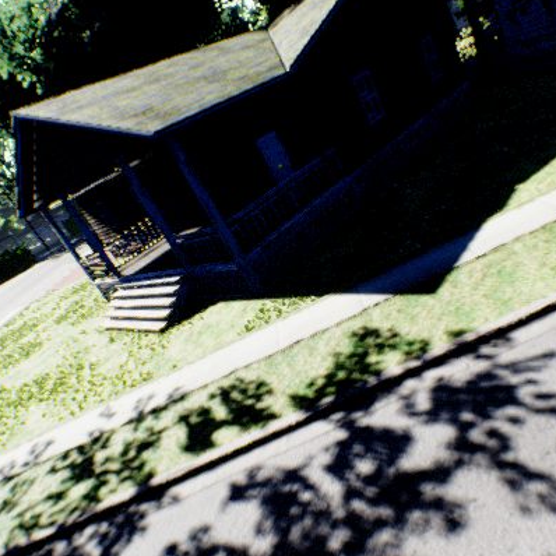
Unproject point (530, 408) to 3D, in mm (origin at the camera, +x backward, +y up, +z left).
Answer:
(-4602, -1416, -2742)

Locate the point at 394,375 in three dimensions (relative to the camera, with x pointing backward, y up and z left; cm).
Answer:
(-605, -134, -163)

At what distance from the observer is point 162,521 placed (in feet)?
19.9

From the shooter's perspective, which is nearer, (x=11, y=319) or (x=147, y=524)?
(x=147, y=524)

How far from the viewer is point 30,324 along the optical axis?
23.5 metres

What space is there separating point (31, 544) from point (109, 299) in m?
12.8

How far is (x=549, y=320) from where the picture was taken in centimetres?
559

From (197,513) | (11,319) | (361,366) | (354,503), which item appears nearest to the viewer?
(354,503)

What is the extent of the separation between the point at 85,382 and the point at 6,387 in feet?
15.6

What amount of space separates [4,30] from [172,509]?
25.1 m

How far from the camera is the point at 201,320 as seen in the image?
12025 millimetres

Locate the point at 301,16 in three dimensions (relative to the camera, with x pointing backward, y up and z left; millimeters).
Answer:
(-15010, 8814, -841)

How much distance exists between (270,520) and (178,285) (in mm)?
8830

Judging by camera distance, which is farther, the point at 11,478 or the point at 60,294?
the point at 60,294

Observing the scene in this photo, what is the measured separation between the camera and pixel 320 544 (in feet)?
14.9

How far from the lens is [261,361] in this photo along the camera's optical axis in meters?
8.26

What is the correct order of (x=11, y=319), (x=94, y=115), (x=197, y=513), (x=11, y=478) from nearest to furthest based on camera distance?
1. (x=197, y=513)
2. (x=11, y=478)
3. (x=94, y=115)
4. (x=11, y=319)

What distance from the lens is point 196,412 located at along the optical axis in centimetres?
782

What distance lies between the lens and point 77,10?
24380 millimetres

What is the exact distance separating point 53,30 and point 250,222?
54.6 ft

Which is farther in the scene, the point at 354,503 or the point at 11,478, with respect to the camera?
the point at 11,478

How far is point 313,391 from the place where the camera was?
21.8 ft

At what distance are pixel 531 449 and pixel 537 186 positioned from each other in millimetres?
6952
